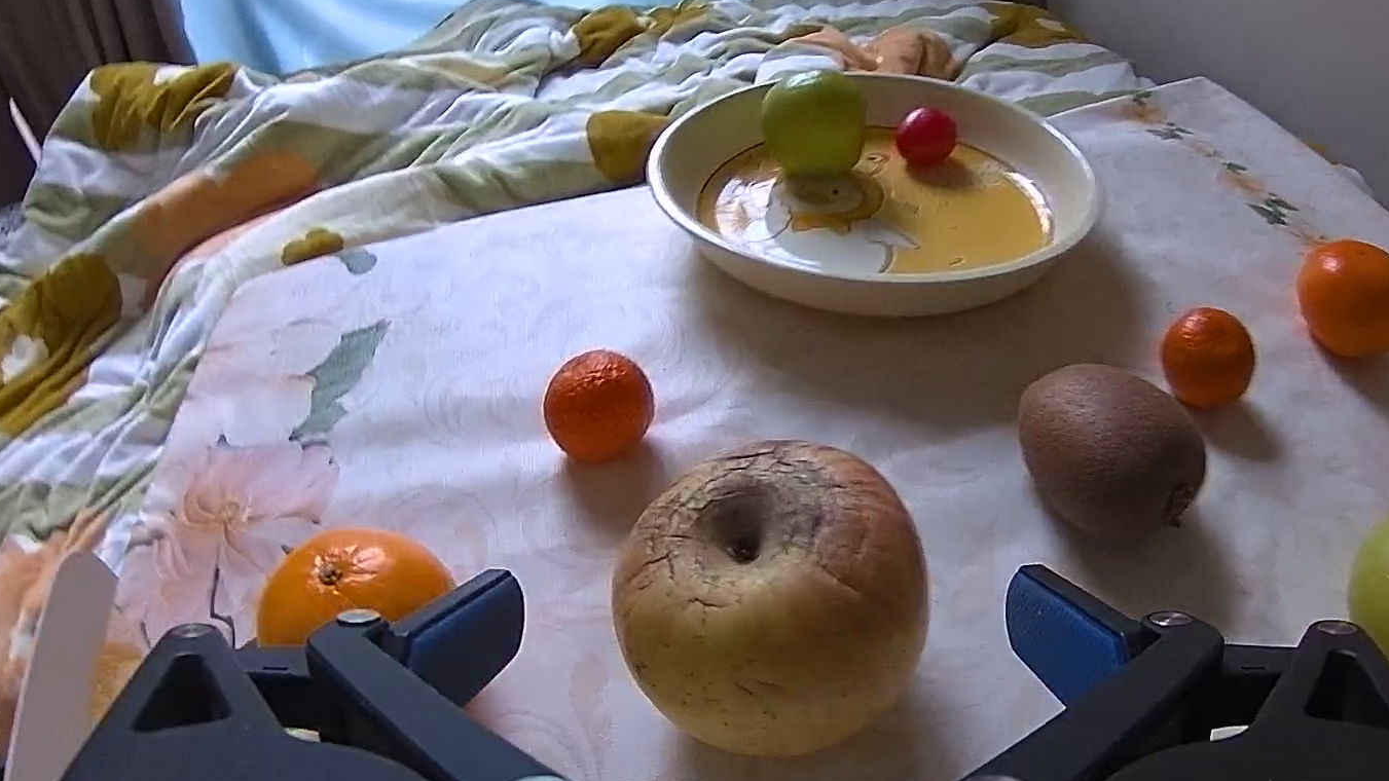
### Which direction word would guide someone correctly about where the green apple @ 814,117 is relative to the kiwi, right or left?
Left.

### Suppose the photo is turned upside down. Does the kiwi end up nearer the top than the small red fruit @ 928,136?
Yes.

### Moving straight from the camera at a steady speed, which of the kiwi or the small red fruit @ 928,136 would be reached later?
The small red fruit.

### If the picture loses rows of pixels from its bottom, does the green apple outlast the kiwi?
Yes.

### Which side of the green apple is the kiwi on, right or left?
Right.

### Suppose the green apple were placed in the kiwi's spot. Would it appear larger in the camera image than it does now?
Yes.

